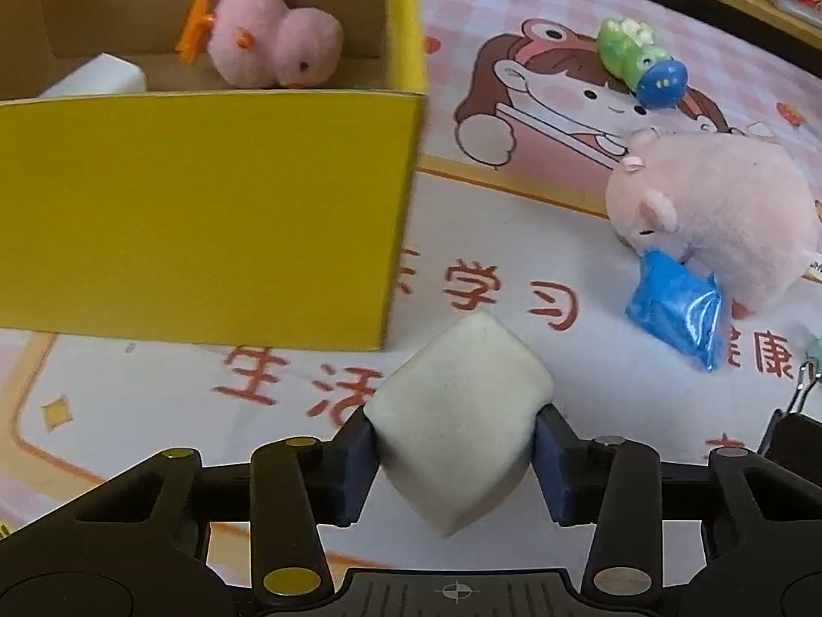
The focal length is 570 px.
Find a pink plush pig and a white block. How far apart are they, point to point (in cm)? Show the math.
Pink plush pig: pixel (724, 203), depth ≈ 23.2 cm
White block: pixel (451, 418), depth ≈ 13.8 cm
Gap in the image plane ≈ 13.9 cm
Depth gap = 23.2 - 13.8 = 9.4 cm
Total distance = √(gap in the image plane² + depth gap²) = √(13.9² + 9.4²) = 16.8 cm
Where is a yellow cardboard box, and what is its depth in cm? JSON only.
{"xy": [178, 213], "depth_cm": 14.9}
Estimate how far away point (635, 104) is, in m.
0.380
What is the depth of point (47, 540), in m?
0.057
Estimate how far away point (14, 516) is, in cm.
14.7
